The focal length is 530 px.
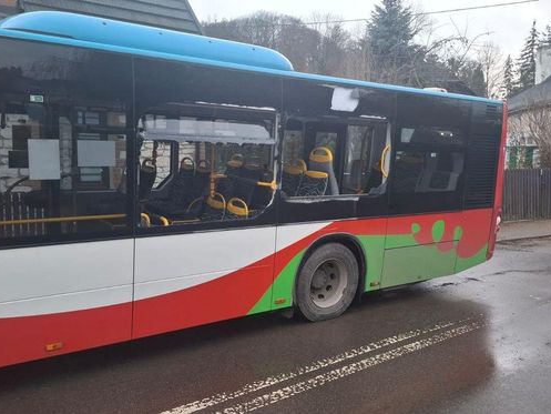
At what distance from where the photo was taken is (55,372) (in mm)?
4424

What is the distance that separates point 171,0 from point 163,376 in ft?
28.8

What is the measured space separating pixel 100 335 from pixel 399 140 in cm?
398

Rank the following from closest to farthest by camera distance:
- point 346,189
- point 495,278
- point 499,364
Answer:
1. point 499,364
2. point 346,189
3. point 495,278

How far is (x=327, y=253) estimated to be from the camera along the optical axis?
5.80 m

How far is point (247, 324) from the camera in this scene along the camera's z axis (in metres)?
5.82

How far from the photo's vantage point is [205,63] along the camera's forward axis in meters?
4.64

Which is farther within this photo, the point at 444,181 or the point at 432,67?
the point at 432,67

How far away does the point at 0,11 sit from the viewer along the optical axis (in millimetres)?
9371

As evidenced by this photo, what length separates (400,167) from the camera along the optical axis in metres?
6.33

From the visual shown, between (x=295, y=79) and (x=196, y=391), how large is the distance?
3.07m

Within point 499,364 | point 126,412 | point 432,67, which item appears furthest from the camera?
point 432,67

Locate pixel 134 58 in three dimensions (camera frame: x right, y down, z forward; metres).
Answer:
(-1.12, -1.18, 4.22)

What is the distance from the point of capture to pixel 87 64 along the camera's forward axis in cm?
400

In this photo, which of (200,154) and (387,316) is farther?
(387,316)

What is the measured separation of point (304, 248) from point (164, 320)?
5.57ft

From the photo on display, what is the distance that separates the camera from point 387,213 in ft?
20.6

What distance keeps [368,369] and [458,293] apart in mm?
3391

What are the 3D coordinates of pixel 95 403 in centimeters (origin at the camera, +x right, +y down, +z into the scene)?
(-132, 144, 388)

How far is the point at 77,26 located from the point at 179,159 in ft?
5.01

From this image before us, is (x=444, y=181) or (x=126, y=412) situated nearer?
(x=126, y=412)

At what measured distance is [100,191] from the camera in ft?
13.5

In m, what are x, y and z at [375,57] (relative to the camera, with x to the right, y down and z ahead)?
(4.62, -6.94, 24.71)
